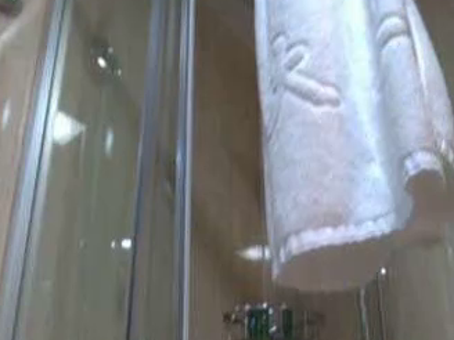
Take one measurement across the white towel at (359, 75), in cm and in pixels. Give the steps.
Actual span ≈ 20.1 cm
Edges: (260, 81), (441, 71)
Span in the image = √((441 − 260)² + (81 − 71)²) = 181 px
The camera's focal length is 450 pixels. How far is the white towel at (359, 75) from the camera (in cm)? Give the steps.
Depth = focal length × actual span / span in the image = 450 × 20.1 / 181 = 50.0 cm
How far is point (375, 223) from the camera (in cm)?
45.9
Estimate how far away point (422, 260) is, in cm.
116.7
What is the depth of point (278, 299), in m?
1.40
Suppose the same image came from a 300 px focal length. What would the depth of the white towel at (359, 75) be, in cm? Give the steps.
Depth = focal length × actual span / span in the image = 300 × 20.1 / 181 = 33.3 cm
